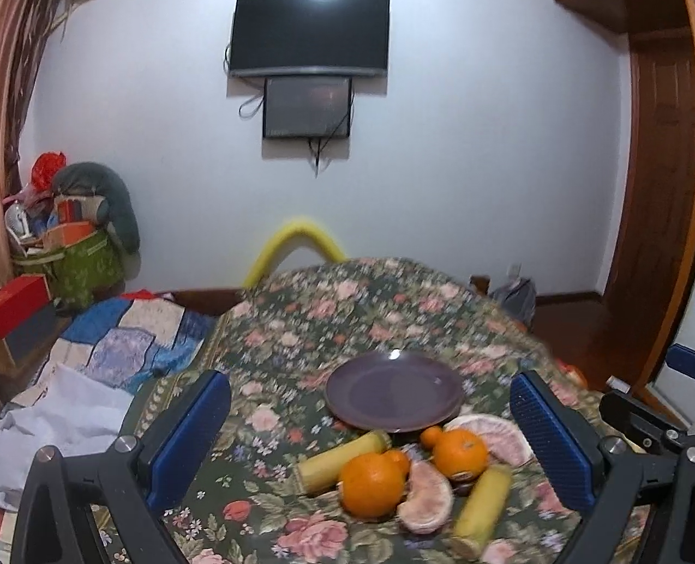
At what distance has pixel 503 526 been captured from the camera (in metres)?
0.24

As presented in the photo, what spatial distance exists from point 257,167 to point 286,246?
0.41 m

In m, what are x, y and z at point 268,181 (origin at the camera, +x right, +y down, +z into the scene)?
(-0.384, -0.479, 1.525)

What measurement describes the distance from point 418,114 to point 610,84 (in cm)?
149.9

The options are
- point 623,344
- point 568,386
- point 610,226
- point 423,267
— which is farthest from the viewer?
point 610,226

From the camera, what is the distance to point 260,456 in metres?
0.34

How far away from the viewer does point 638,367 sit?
130.6 cm

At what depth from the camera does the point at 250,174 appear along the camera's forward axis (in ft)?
4.93

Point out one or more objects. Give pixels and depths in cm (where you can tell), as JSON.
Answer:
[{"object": "empty purple plate", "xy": [395, 390], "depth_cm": 46.5}, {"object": "wooden door", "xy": [665, 199]}, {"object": "floral cloth", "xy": [316, 340], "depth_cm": 65.6}]

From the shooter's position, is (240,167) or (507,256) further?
(507,256)

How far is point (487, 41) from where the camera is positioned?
1.32 m

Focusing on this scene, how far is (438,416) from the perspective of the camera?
0.38 m

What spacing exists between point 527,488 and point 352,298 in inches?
21.89

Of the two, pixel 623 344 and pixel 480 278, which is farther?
pixel 623 344

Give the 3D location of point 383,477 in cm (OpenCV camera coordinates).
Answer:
(3.1, 18.2, 27.4)

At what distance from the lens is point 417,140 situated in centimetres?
152.2

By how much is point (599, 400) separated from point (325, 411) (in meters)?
0.45

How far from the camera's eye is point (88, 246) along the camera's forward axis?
1.21 metres
